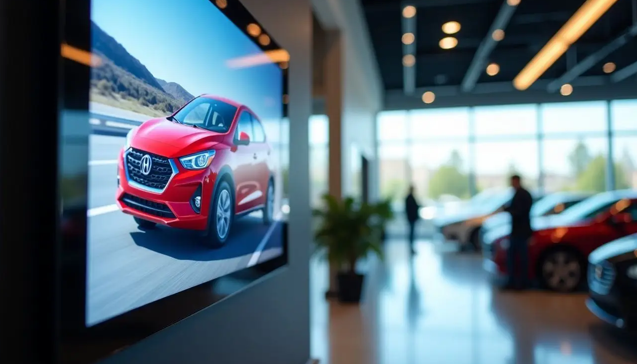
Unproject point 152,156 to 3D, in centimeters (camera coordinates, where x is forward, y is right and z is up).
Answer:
(155, -53, 8)

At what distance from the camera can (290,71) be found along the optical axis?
11.1 ft

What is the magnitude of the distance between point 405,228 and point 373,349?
11.3m

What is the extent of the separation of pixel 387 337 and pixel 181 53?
12.0 ft

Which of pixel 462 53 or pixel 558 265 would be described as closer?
pixel 558 265

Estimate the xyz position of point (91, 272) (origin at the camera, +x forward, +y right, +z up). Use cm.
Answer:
(127, -60, -24)

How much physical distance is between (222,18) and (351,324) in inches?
150

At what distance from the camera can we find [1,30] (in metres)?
1.11

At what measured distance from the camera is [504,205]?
10828 millimetres

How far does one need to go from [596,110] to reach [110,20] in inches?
612

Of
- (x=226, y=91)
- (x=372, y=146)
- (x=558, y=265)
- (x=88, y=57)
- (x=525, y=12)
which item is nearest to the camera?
(x=88, y=57)

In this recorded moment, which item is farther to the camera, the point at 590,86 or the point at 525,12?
the point at 590,86

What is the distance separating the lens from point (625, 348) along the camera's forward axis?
424 centimetres

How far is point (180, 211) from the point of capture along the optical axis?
5.62 feet

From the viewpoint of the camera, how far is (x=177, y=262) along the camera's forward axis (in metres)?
1.72

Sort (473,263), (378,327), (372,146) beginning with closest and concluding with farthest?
(378,327) → (473,263) → (372,146)

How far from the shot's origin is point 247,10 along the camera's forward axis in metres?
2.50

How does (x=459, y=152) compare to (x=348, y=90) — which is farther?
(x=459, y=152)

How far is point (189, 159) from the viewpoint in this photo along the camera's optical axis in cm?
176

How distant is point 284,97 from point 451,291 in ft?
15.4

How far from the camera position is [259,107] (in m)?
2.55

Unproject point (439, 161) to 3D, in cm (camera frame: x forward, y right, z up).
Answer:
(1516, 381, 66)

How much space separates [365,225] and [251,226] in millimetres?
3755
